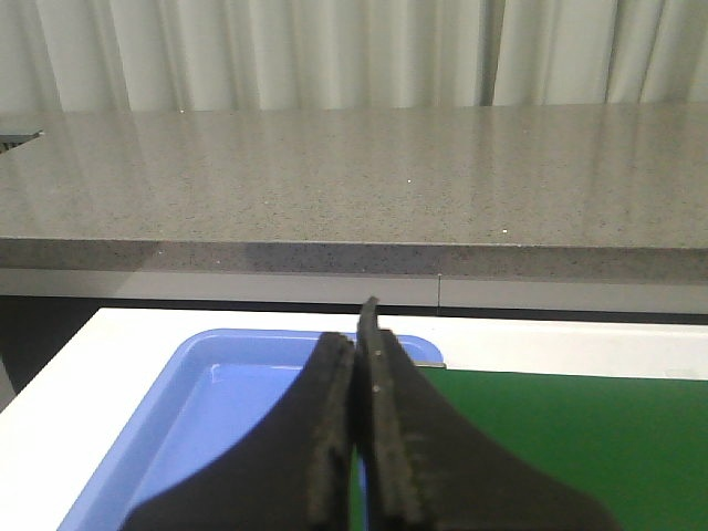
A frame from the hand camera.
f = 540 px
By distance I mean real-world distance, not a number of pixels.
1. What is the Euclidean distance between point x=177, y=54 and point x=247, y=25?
About 17 cm.
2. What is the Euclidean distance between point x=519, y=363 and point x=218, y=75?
About 86 cm.
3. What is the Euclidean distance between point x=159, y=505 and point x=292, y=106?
About 113 cm.
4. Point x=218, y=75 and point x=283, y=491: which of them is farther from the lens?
Point x=218, y=75.
